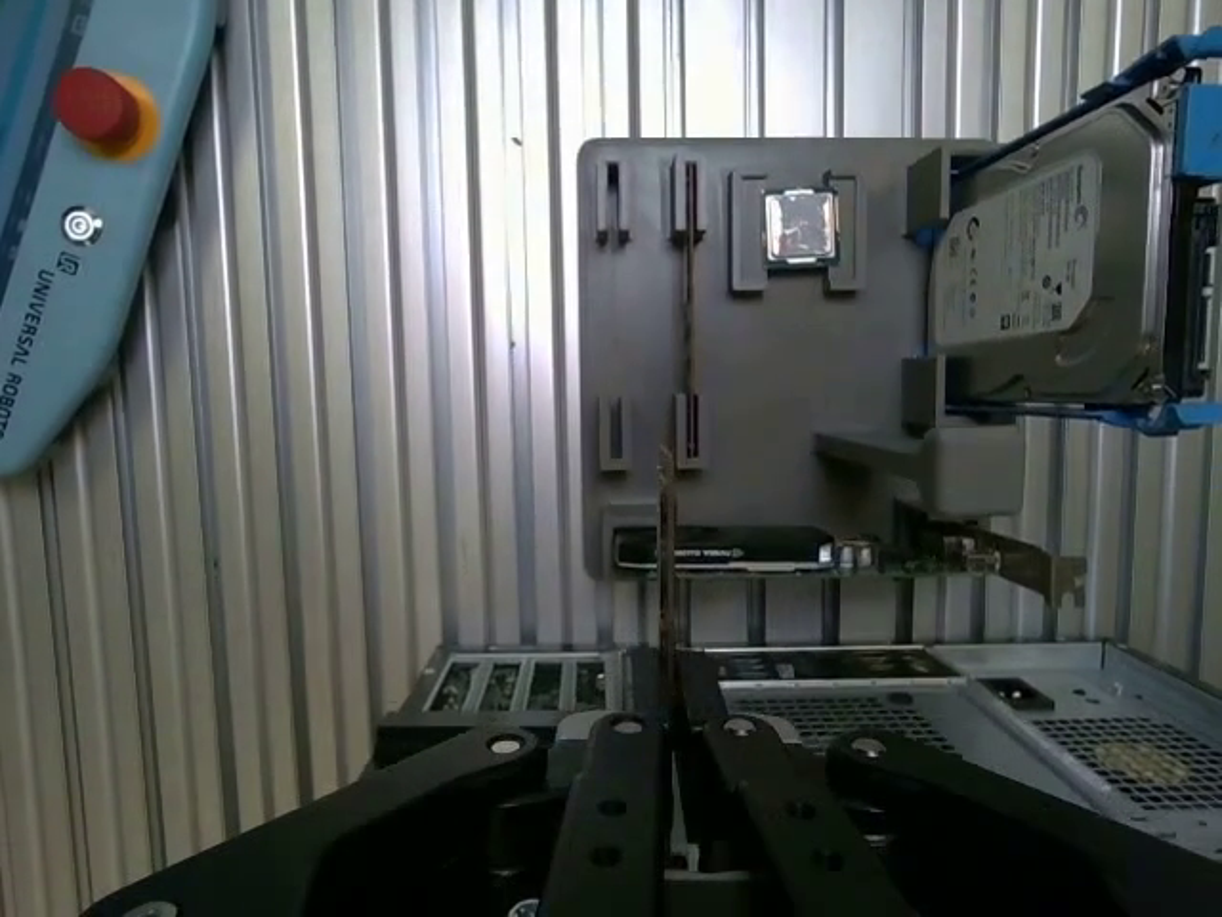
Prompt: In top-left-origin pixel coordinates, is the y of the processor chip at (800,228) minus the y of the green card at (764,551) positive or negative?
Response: Negative

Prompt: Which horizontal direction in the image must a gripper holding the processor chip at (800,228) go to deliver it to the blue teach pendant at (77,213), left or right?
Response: Left

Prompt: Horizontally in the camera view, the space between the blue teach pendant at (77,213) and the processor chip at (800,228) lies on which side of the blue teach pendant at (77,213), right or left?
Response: Right

